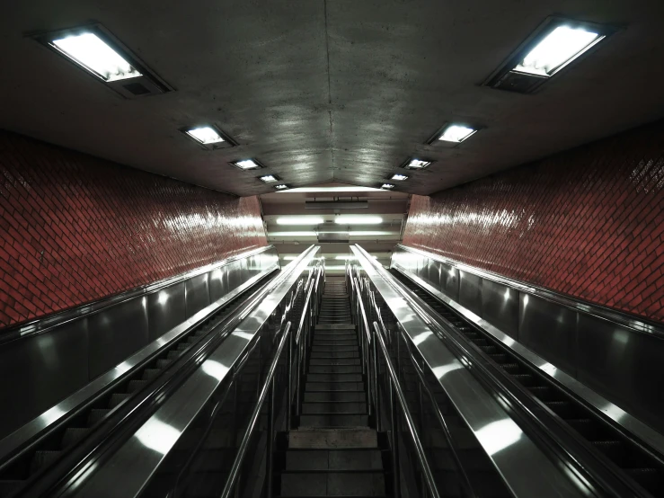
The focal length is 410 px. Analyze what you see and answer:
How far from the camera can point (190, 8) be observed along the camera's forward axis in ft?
6.65

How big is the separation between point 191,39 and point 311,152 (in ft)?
10.4

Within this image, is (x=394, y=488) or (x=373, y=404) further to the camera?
(x=373, y=404)

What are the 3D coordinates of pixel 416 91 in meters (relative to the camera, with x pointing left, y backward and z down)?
(-0.66, -3.18, -1.24)

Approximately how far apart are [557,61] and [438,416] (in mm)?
2249

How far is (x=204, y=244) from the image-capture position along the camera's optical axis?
25.2 ft

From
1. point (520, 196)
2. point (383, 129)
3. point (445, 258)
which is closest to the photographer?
point (383, 129)

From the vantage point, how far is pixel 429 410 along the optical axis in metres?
1.71

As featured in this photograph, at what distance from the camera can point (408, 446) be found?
2.05m

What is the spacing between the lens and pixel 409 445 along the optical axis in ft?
6.61

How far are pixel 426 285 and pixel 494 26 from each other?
5.43 meters

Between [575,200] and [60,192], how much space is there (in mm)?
5132

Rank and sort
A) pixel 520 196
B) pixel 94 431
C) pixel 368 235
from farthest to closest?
pixel 368 235 → pixel 520 196 → pixel 94 431

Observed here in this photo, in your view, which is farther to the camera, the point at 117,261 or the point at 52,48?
the point at 117,261

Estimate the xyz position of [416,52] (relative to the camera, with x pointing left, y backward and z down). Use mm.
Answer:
(-532, -2551, -1236)

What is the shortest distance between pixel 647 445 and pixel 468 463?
1.46 m

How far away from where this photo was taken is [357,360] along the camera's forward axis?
232 inches

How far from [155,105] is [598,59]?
3065 mm

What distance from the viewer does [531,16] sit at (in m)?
2.07

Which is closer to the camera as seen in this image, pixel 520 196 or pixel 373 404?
pixel 373 404

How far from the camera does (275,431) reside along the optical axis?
2.97 m

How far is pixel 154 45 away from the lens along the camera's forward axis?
2.34 meters

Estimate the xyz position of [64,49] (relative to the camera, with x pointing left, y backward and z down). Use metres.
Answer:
(1.46, -2.21, -1.09)
